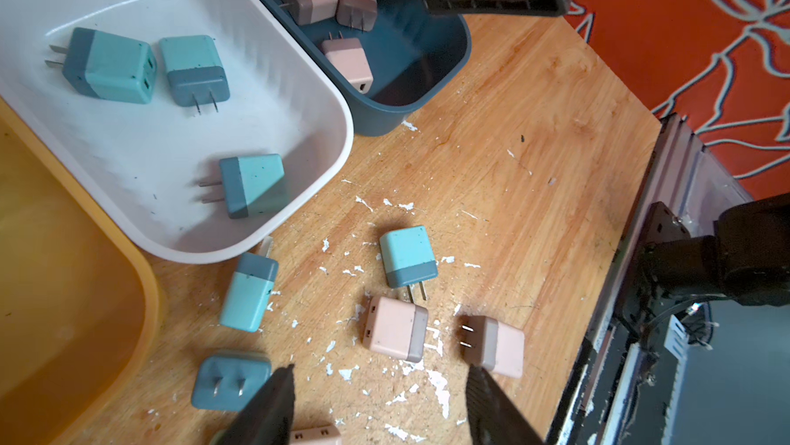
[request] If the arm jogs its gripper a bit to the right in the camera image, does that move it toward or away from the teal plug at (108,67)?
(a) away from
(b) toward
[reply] (a)
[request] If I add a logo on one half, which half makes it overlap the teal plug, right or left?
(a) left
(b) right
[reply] (a)
